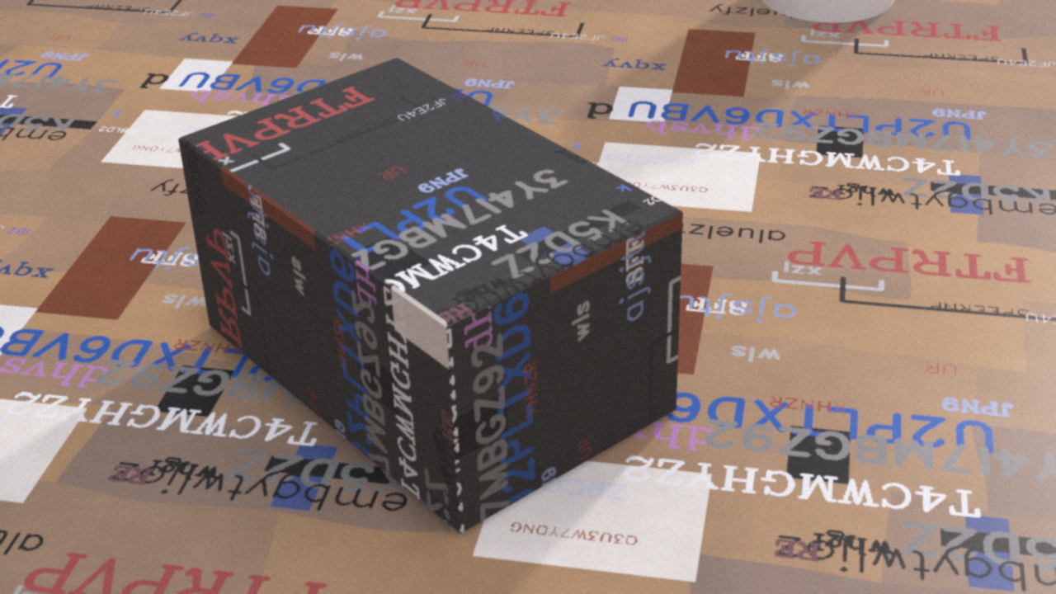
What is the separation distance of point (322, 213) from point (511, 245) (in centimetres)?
5.5

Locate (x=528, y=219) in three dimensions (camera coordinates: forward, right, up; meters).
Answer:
(0.424, 0.000, 0.021)

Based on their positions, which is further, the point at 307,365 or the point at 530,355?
the point at 307,365

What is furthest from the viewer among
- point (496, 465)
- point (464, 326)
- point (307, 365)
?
point (307, 365)

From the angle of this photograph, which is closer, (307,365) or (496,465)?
(496,465)

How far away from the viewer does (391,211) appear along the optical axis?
42.9 centimetres

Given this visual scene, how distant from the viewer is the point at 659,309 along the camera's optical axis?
43.8 centimetres

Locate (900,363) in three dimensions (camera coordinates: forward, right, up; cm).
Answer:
(48.1, 11.3, -2.0)

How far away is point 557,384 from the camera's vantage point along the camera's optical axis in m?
0.422

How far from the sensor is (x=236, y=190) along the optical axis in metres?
0.450

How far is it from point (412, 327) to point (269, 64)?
298mm

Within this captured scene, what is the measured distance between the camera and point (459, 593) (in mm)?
405

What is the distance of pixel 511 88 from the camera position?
64.1 cm

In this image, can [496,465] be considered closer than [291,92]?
Yes

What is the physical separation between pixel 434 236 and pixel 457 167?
0.122 ft

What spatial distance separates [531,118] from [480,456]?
23.4 centimetres

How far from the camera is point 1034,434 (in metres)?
0.452

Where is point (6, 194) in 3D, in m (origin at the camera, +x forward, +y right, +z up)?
(0.581, -0.191, 0.038)

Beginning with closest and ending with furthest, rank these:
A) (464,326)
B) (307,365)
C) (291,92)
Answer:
(464,326), (307,365), (291,92)

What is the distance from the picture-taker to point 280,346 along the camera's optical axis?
1.535 ft

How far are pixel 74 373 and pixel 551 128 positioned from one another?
21.3 centimetres

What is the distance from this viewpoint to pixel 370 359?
0.424 m

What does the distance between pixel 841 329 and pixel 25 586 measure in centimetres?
25.2
